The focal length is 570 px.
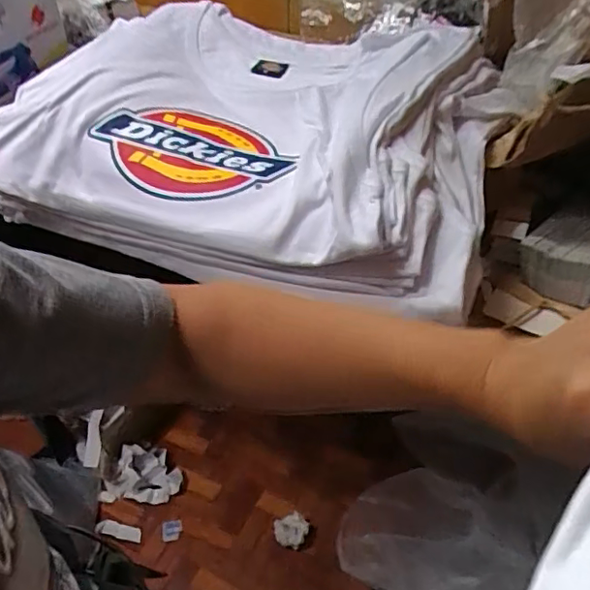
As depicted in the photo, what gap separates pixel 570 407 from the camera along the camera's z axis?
8.19 inches

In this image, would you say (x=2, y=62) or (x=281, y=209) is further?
(x=2, y=62)

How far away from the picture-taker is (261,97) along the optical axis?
0.70 metres

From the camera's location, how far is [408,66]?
25.10 inches

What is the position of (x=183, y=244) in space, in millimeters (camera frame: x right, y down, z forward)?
(-113, -50, 587)

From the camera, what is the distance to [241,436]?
4.563 feet

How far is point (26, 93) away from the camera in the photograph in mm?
672

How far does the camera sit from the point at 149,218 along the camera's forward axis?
0.59 metres

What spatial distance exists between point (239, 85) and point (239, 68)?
0.04 metres

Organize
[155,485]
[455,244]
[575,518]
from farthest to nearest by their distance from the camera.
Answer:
1. [155,485]
2. [455,244]
3. [575,518]

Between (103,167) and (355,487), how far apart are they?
0.99m

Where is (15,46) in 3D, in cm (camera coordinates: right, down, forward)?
(-38.2, -33.9, 81.1)

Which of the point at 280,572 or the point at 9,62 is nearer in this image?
the point at 9,62

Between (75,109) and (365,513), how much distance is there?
0.84 metres

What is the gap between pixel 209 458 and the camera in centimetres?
140.8

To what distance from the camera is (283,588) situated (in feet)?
3.90

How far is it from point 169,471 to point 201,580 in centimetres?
28.3

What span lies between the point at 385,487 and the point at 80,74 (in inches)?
32.34

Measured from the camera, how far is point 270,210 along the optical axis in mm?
563

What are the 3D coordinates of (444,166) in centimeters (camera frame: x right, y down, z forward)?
(14.3, -12.2, 55.4)

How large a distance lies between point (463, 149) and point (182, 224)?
0.28m

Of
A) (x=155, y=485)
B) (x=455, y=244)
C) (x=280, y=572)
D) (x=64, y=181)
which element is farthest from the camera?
(x=155, y=485)

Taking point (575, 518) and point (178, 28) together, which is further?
point (178, 28)
